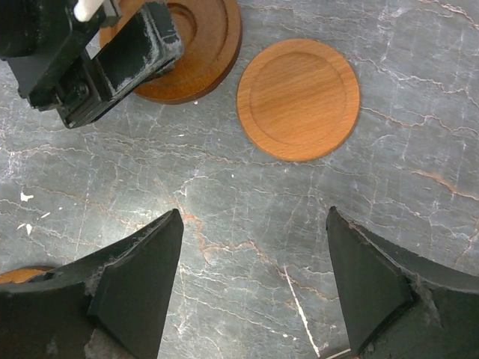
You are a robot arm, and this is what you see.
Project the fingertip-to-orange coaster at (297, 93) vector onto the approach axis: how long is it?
117 mm.
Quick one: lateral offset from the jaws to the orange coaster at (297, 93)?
Right 31 mm.
